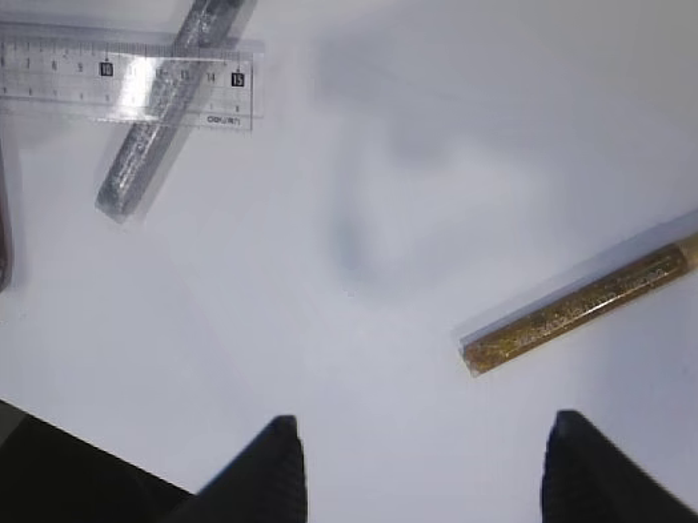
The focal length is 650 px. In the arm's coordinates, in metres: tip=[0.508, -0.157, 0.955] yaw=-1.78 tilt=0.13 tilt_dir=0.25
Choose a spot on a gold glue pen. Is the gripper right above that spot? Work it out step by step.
Gold glue pen: pixel (670, 262)
Going straight down, the gripper lands at: (434, 236)
Error right in the image ≈ 0.096 m
Error up in the image ≈ -0.007 m
Image right, in the arm's axes = (cos(yaw), sin(yaw)) = (cos(-1.78), sin(-1.78)) = (-0.208, -0.978)
Image up, in the arm's axes = (-sin(yaw), cos(yaw)) = (0.978, -0.208)
Move = error right × image right + error up × image up = 0.096 × (-0.208, -0.978) + (-0.007) × (0.978, -0.208) = (-0.027, -0.092) m
New position = tip + move = (0.508, -0.157) + (-0.027, -0.092) = (0.481, -0.249) m
Length of the move = √((-0.027)² + (-0.092)²) = 0.096 m
Lined up (within 0.02 m)? 0.096 ≥ 0.02, so no
